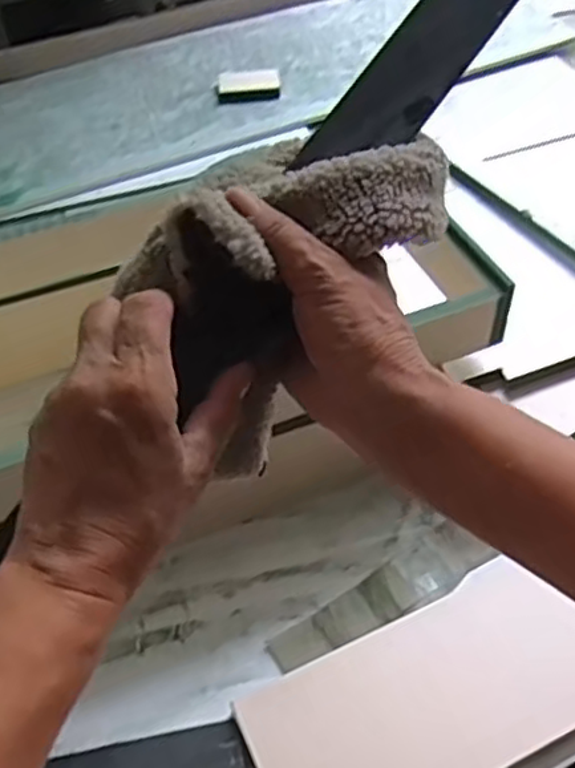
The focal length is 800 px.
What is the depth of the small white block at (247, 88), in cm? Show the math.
Edge pixels: (214, 88), (281, 83)
Actual span: about 10.2 cm
Span in pixels = sqrt((281 - 214)^2 + (88 - 83)^2) = 67 px
Depth = focal length * actual span / span in pixels = 800 * 10.2 / 67 = 121.8 cm
